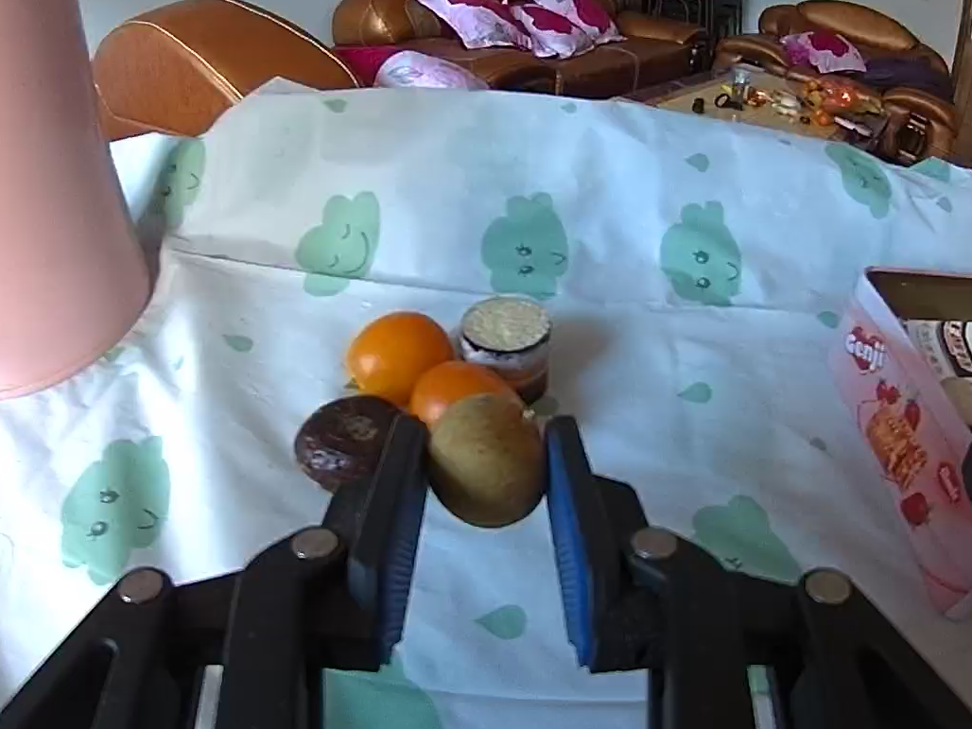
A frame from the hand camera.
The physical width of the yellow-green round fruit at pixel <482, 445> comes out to two centimetres.
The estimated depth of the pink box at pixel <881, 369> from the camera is nineteen centimetres.
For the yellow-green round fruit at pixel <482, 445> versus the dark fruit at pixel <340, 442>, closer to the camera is the yellow-green round fruit.
